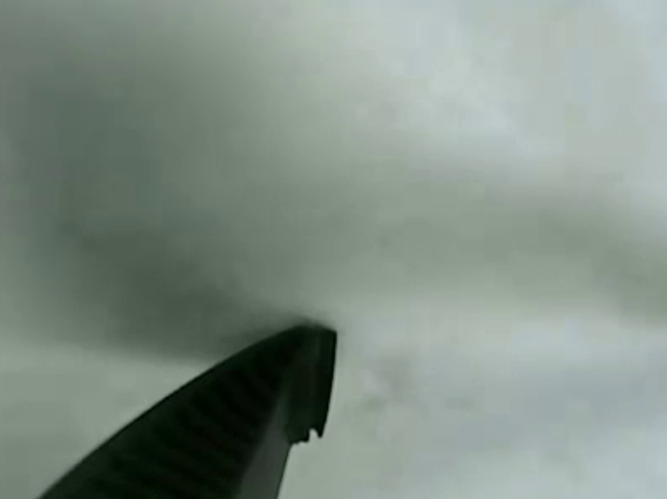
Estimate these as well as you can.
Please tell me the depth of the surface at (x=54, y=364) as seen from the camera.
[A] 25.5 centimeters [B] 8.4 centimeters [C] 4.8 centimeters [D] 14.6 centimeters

[D]

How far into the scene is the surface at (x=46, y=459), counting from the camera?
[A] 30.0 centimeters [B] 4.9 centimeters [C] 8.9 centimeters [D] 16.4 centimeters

[D]

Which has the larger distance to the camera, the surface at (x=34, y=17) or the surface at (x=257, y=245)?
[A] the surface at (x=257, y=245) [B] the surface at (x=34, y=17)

[A]

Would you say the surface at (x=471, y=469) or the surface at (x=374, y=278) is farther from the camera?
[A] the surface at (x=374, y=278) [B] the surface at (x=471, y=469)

[B]

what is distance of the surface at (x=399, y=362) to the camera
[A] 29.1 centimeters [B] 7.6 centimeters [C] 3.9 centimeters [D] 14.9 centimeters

[D]

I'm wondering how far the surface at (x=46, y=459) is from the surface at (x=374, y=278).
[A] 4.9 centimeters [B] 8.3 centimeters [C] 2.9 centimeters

[B]

